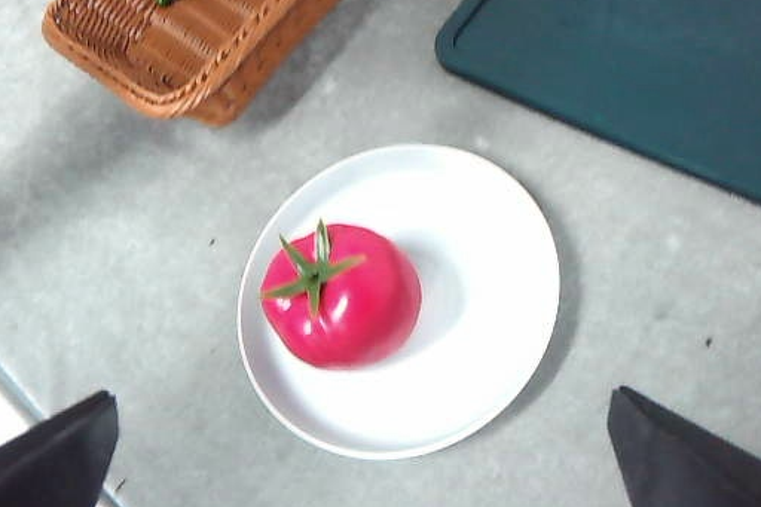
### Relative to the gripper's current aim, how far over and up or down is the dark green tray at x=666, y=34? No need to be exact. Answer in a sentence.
Lining the jaws up with the dark green tray at x=666, y=34 requires a translation of 18 cm right and 5 cm up.

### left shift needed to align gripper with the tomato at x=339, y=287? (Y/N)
Y

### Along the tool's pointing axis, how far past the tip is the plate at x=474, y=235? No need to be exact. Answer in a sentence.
In the gripper's forward direction, the gap from the tips to the plate at x=474, y=235 measures 26 cm.

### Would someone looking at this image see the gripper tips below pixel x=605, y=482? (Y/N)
N.

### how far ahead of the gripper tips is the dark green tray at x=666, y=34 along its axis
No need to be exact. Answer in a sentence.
Along where the gripper points, the separation between its tips and the dark green tray at x=666, y=34 is 32 cm.

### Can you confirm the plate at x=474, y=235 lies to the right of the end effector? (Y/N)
Y

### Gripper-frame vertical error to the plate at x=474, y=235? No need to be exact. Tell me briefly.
Move 6 cm down.

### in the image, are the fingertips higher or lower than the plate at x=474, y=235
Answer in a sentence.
In the image, the fingertips appear lower than the plate at x=474, y=235.

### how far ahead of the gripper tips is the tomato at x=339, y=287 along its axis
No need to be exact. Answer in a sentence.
Along the gripper's pointing direction, the tomato at x=339, y=287 lies ahead of the fingertips by 19 cm.

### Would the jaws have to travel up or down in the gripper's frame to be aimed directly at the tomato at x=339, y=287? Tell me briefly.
It's down.

